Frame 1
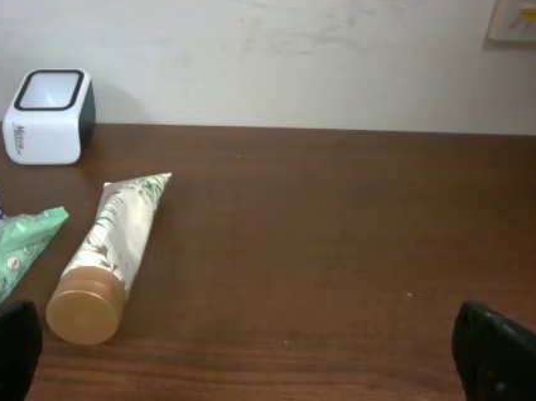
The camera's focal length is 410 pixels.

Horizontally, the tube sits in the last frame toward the left.
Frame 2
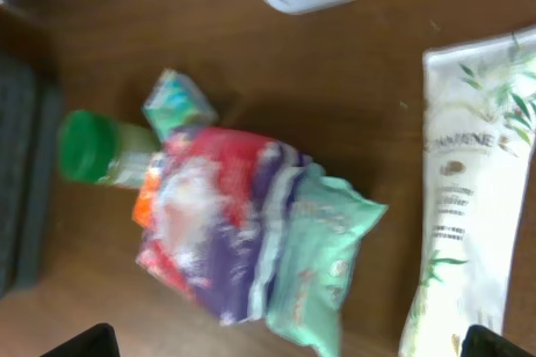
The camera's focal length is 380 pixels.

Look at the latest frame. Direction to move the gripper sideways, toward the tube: right.
